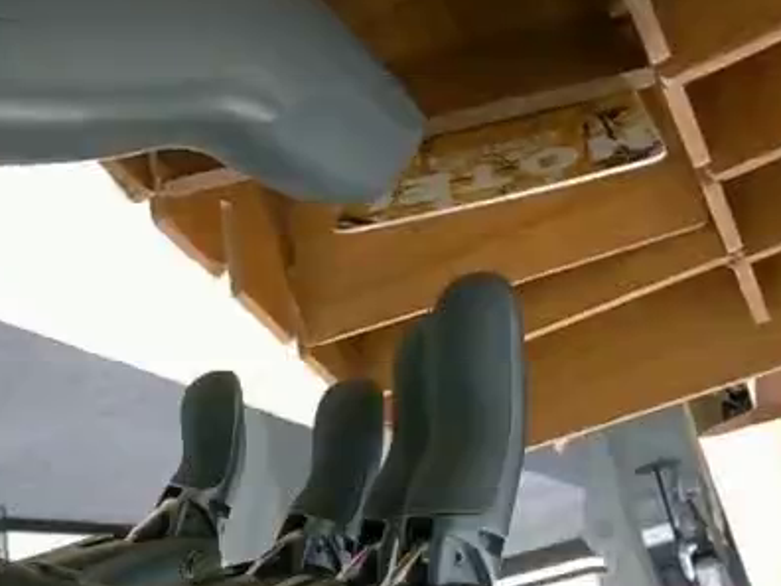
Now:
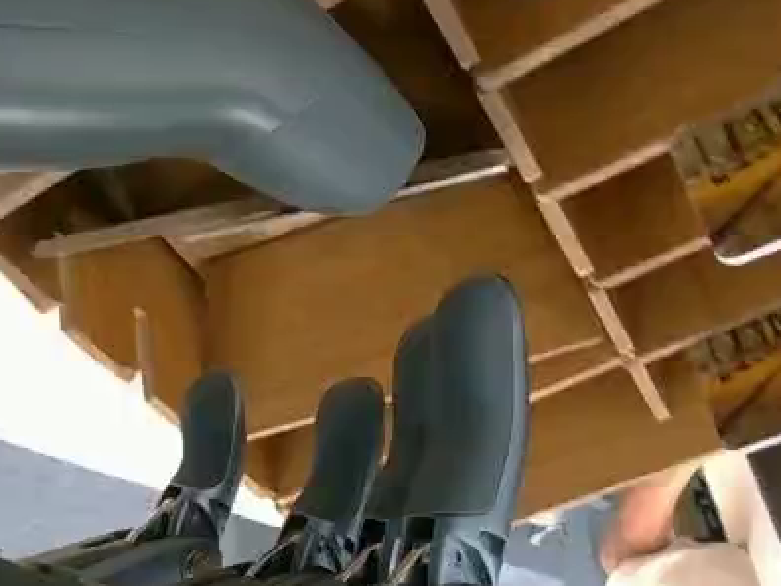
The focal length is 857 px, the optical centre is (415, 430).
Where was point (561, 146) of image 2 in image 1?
[695, 21]
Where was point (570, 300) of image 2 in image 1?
[681, 195]
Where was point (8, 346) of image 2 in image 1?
[66, 242]
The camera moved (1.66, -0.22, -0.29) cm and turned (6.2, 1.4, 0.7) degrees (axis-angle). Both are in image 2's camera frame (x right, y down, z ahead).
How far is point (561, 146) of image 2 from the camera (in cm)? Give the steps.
Match in image 1: (695, 21)
Lens distortion: small
Corrected for the turn = (695, 21) rotated by (-6.2, -1.4, -0.7) degrees = (656, 129)
Disparity in x = 656 − 561 = 95 px
Pixels from centre = 656 − 415 = 241 px
Depth = (focal length × move right − pixels from centre × move ahead) ÷ disparity = (857 × 1.66 − 241 × (-0.29)) ÷ 95 = (1422.62 − (-69.89)) ÷ 95 = 1492.51 ÷ 95 = 15.7 cm
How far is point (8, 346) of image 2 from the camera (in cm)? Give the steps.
Match in image 1: (66, 242)
Lens distortion: small
Corrected for the turn = (66, 242) rotated by (-6.2, -1.4, -0.7) degrees = (46, 340)
Disparity in x = 46 − 8 = 38 px
Pixels from centre = 46 − 415 = -369 px
Depth = (focal length × move right − pixels from centre × move ahead) ÷ disparity = (857 × 1.66 − (-369) × (-0.29)) ÷ 38 = (1422.62 − 107.01) ÷ 38 = 1315.61 ÷ 38 = 34.6 cm
